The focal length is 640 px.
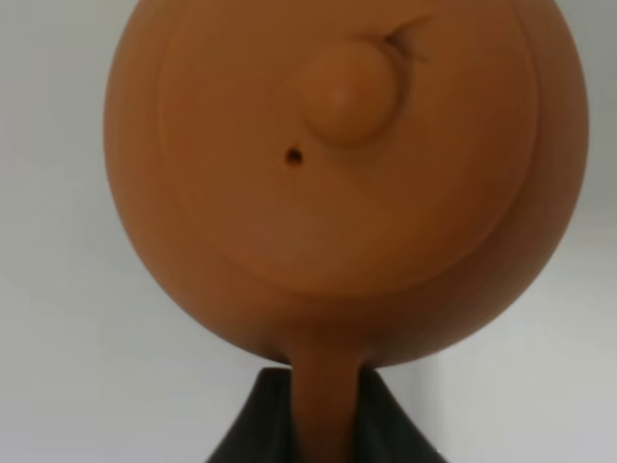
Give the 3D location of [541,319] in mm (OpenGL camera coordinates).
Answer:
(107, -40, -301)

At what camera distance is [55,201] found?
33.1 centimetres

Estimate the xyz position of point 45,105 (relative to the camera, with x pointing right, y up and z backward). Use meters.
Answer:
(-0.133, 0.064, -0.327)

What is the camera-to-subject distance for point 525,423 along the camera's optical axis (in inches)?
12.51

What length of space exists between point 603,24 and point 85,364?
0.290 metres

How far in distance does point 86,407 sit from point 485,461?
0.212 m

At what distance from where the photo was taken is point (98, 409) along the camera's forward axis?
1.135 ft

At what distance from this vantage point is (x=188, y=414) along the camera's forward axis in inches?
14.07

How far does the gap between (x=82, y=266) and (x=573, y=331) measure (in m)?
0.239

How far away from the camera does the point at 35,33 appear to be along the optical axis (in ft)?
1.045

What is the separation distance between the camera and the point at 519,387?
318 mm

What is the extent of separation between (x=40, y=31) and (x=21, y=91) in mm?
31

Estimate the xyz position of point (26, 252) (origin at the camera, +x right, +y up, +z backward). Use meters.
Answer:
(-0.145, -0.011, -0.331)

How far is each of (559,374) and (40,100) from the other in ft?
0.926

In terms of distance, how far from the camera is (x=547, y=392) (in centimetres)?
30.4

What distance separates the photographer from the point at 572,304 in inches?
11.21

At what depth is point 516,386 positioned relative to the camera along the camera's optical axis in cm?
31.9

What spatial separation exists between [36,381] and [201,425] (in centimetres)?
9.0
